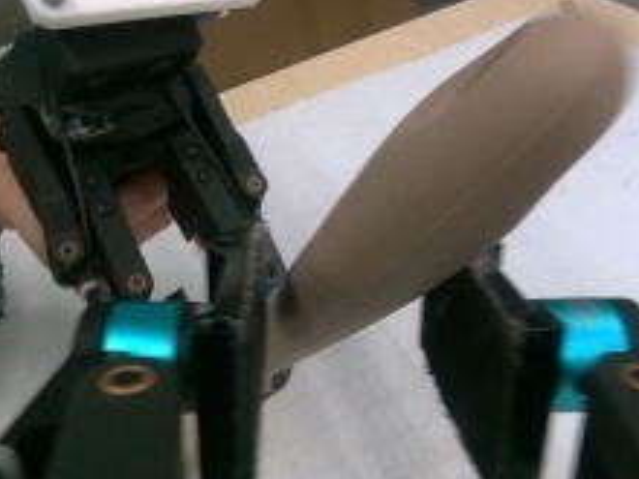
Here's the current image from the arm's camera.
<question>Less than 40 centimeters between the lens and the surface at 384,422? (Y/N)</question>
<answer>Y</answer>
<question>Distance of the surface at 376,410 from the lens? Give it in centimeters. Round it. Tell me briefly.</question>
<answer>The surface at 376,410 lies at roughly 30 centimeters from the camera.</answer>
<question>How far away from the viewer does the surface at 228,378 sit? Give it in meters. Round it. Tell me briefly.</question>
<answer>The estimated depth of the surface at 228,378 from the camera is 0.08 meters.</answer>
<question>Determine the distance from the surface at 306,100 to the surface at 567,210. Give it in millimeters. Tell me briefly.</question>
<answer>The surface at 567,210 lies at a distance from the surface at 306,100 of about 238 millimeters.</answer>
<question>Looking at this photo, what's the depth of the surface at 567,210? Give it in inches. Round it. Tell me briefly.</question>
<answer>The surface at 567,210 appears at a camera distance of 15 inches.</answer>
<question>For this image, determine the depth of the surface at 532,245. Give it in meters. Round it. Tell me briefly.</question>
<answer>Looking through the camera, the surface at 532,245 is about 0.36 meters away.</answer>
